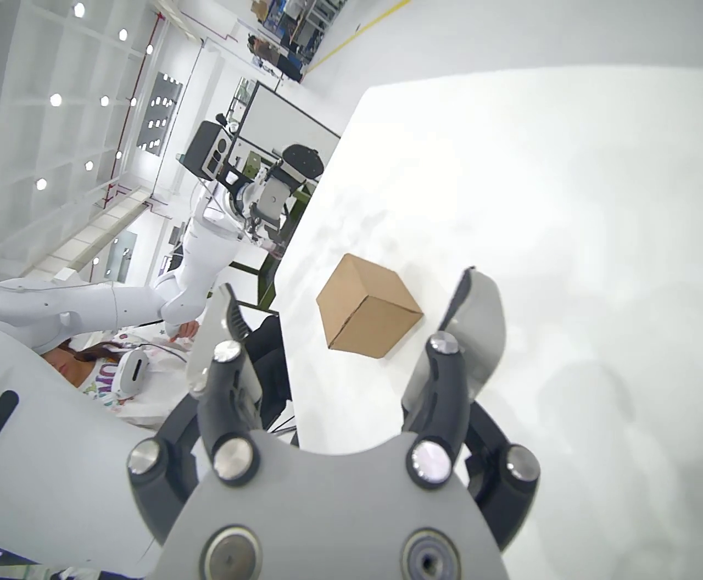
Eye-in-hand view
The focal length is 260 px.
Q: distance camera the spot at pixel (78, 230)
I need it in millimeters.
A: about 5023 millimetres
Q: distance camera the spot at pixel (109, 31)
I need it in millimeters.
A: about 4146 millimetres
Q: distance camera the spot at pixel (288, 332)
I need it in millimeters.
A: about 630 millimetres
